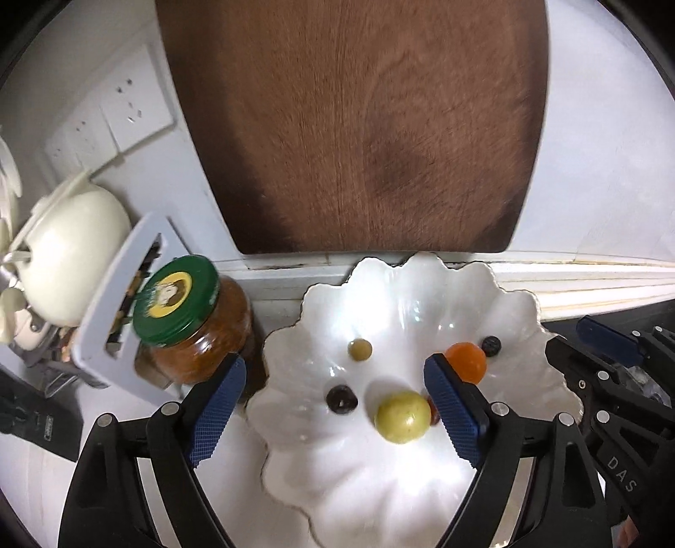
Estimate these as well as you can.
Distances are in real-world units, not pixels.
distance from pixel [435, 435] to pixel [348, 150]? 24.9 cm
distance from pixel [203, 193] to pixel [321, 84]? 16.5 cm
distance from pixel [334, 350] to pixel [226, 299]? 11.9 cm
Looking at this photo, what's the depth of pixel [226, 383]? 9.1 cm
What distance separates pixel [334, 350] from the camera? 25.2 cm
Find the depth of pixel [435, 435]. 19.8 cm
